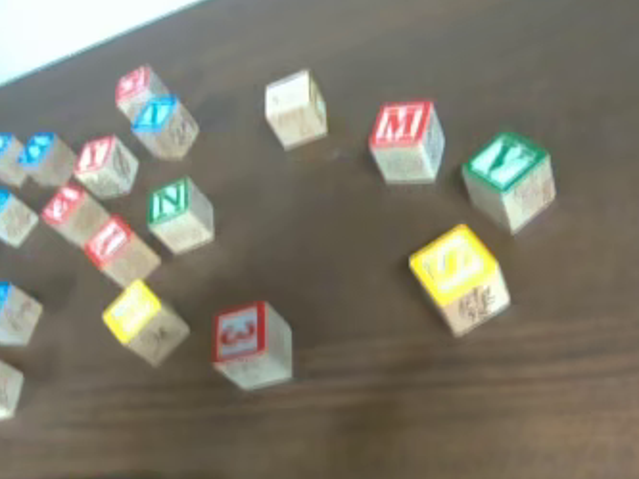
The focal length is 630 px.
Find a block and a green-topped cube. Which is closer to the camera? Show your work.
Block: at (453, 265), depth ≈ 27.5 cm
Green-topped cube: at (181, 207), depth ≈ 37.9 cm
Comparison: 27.5 < 37.9
Answer: block
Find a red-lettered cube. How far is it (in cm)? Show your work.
Position in the image: (73, 213)
Edge pixels: (58, 233), (91, 195)
Apparent span = √((91 - 58)² + (233 - 195)²) = 50 px
True span ≈ 3.4 cm
Depth = focal length · true span / apparent span = 630 · 3.4 / 50 = 42.8 cm
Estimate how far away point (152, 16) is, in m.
0.60
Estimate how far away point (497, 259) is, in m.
0.30
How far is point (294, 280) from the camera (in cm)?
35.1
